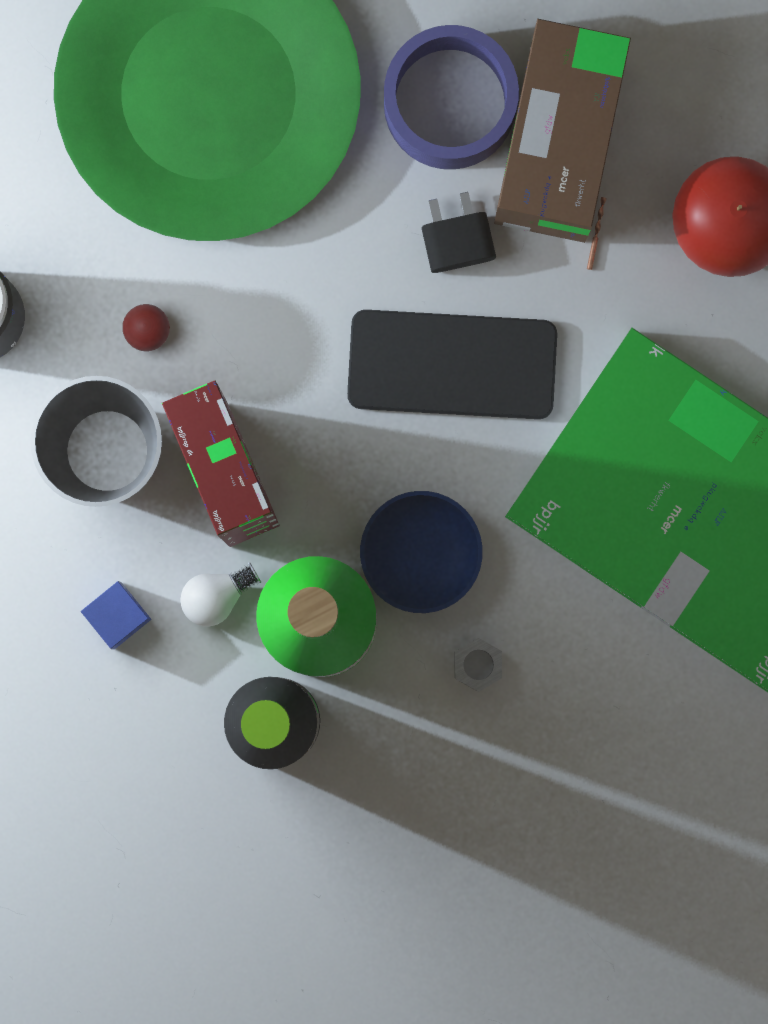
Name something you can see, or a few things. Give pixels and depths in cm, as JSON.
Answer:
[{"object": "bottle", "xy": [317, 616], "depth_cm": 200.9}, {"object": "plug", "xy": [457, 238], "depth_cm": 230.0}]

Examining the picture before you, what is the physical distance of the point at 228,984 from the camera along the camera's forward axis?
2297 mm

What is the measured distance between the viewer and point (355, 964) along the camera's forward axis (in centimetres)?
229.7

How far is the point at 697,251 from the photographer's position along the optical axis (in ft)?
7.442

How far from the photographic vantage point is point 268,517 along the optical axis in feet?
7.122

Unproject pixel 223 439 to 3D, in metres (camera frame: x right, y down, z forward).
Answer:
(-0.103, -0.046, 2.141)

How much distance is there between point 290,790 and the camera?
2304 millimetres

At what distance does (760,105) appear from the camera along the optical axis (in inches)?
91.69

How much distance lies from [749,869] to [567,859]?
0.125 m

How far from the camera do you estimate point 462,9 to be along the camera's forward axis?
2332 millimetres

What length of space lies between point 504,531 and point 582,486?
0.216ft

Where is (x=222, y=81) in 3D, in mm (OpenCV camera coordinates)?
(-112, -299, 2326)

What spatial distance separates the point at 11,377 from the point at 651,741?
0.508m

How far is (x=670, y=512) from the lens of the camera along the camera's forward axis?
90.03 inches

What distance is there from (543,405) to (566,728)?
0.732 feet
